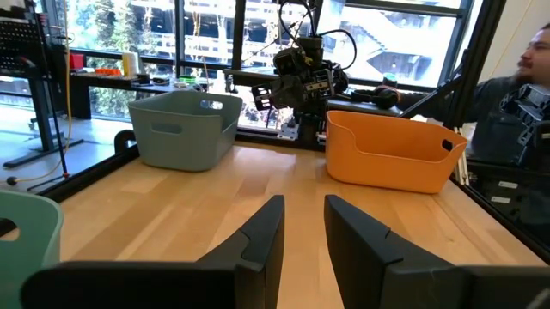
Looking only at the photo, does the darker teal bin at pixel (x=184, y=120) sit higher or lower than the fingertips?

higher

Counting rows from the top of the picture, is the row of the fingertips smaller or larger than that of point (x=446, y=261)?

smaller

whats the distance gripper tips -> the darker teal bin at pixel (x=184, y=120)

approximately 17 inches

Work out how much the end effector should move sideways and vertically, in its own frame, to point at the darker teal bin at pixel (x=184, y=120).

left 7 inches, down 2 inches

